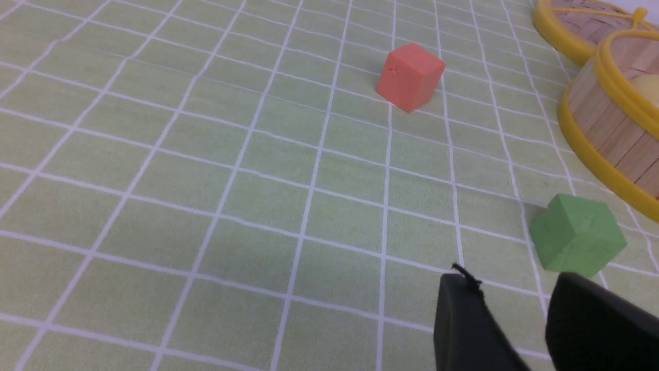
- Check whether the distance from the camera to point <426, 32> exceeds 120 cm.
= no
- How far into the scene is the green cube near <576, 239>, counting from the camera? Answer in centimetres. Number only.
= 26.6
- Give me the depth of point <236, 148>. Answer in centimetres. Number only.
= 29.4
- Please tell me the depth of point <119, 329> as seen from the camera. Answer in centimetres. Number only.
= 20.0
- Distance of point <555, 99> from the lens? Answer in centimetres. Number only.
= 44.9
- Which is further into the scene, point <301, 57> or point <342, 236>?
= point <301, 57>
- Estimate the camera's range to point <169, 342>. Answer in centimetres. Number only.
= 20.2
